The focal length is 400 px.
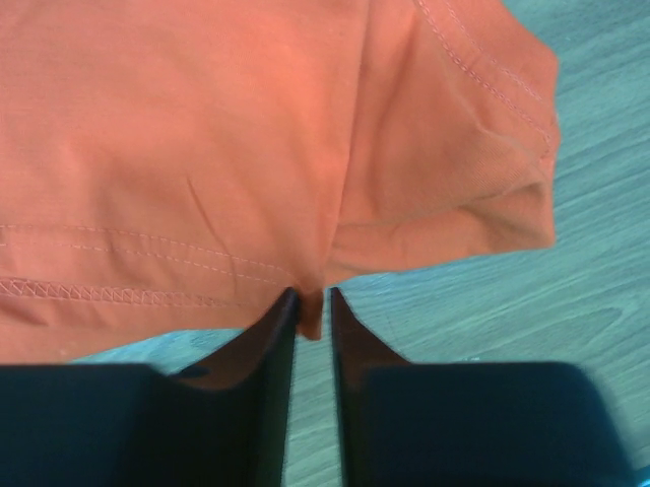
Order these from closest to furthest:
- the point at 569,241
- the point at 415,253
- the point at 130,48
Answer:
the point at 130,48
the point at 415,253
the point at 569,241

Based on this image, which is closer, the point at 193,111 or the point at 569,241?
the point at 193,111

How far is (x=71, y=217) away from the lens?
0.145 meters

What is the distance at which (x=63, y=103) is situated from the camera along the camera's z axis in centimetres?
13.6

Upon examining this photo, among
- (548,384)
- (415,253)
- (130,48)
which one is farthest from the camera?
(415,253)

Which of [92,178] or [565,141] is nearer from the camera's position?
[92,178]

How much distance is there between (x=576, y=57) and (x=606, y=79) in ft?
0.061

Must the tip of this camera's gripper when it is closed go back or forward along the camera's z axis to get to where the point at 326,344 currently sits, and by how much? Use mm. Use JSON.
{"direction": "forward", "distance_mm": 36}

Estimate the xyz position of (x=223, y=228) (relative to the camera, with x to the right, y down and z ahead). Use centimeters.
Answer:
(-3.9, -0.6, 15.1)

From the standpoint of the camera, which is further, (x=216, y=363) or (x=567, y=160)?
(x=567, y=160)

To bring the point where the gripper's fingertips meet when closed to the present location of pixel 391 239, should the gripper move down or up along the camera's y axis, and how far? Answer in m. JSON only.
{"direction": "up", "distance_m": 0.022}

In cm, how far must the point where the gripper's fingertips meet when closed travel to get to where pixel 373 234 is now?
3.4

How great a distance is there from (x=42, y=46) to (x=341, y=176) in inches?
4.34

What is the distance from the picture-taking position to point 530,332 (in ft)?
0.660

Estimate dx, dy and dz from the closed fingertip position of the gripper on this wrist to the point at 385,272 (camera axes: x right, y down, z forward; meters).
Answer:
(0.030, -0.009, 0.017)

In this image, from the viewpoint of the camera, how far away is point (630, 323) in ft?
0.689

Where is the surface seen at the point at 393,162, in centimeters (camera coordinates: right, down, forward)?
(2.3, -2.9, 14.0)

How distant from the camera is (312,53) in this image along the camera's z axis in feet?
0.453

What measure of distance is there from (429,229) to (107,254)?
0.123m

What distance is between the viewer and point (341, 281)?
174 mm

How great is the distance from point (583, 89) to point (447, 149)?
90 millimetres

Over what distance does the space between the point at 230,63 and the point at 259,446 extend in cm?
12.2

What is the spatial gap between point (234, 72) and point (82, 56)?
0.051 m

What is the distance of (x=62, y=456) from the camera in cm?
3.0

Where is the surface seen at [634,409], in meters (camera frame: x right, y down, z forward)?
(0.177, 0.095, 0.228)

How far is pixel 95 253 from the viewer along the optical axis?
148mm

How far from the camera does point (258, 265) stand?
155mm
